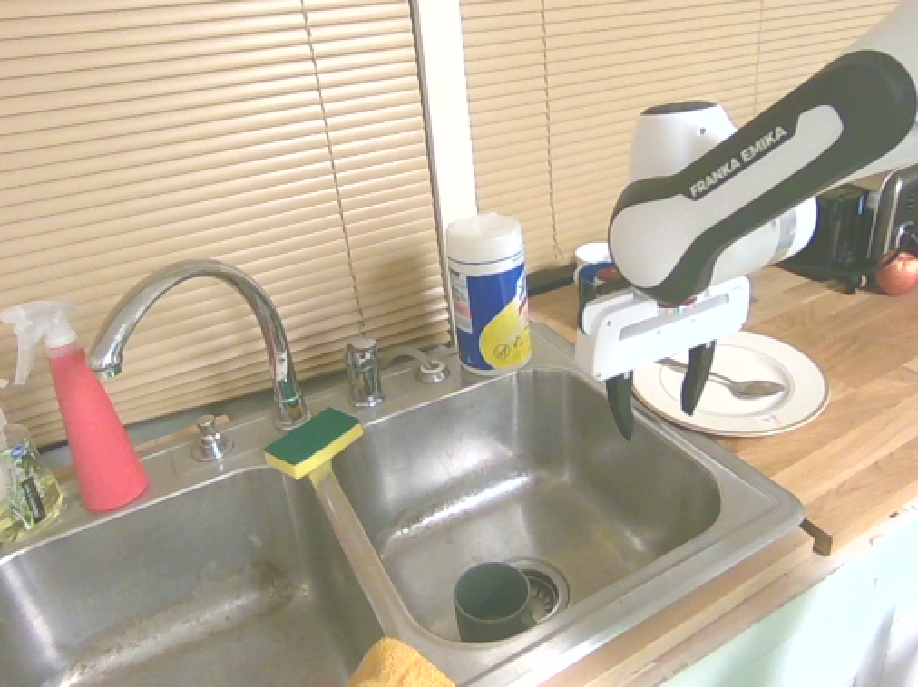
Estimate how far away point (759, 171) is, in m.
0.459
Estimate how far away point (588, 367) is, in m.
0.694
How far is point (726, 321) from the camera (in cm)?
75.3
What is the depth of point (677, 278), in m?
0.530
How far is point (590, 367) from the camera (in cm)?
69.2
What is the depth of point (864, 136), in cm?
40.7
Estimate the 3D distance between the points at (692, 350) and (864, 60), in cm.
42.1
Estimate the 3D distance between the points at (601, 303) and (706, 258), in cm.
18.4
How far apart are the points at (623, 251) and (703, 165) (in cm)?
9.6
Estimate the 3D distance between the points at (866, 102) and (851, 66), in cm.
2.3
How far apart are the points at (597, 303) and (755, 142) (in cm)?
26.1
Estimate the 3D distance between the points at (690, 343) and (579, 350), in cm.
12.3
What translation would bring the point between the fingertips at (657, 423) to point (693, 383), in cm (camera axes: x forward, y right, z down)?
-0.8, 3.8, -4.5
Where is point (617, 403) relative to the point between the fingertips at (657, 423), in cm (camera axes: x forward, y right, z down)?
-4.0, -5.0, -2.9
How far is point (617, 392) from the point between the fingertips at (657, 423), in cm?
8.4
